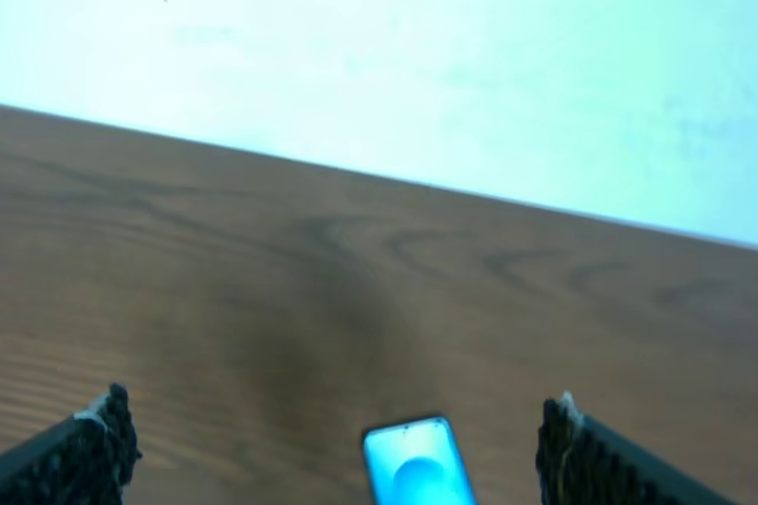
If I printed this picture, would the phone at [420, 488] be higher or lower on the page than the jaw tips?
lower
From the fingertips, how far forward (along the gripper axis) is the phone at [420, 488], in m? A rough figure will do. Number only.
0.18
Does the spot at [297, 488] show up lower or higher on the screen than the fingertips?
lower
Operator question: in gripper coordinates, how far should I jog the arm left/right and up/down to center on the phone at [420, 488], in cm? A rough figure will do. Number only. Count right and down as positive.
+6, +24
